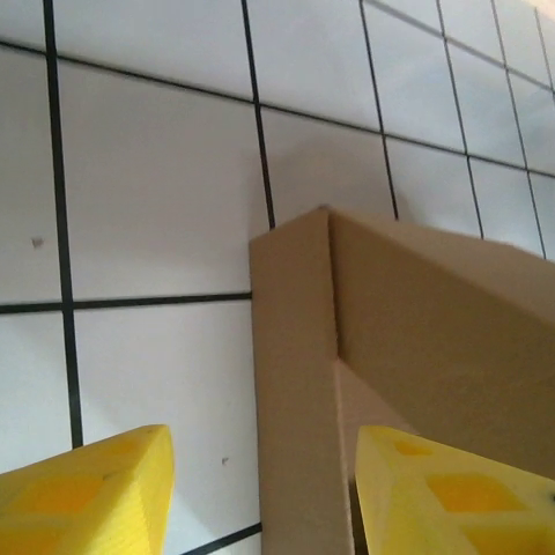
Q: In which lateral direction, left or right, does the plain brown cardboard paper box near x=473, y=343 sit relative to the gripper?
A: right
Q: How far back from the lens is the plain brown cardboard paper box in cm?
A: 13
